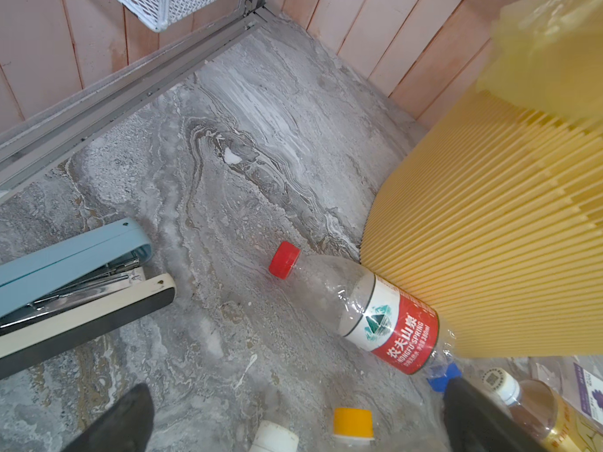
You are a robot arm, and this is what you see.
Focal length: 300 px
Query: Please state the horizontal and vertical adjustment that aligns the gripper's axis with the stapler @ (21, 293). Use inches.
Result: left 6.7, then down 1.2
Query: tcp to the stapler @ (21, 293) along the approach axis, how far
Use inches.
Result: 3.5
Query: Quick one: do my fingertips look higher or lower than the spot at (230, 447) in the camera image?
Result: higher
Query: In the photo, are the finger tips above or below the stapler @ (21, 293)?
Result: below
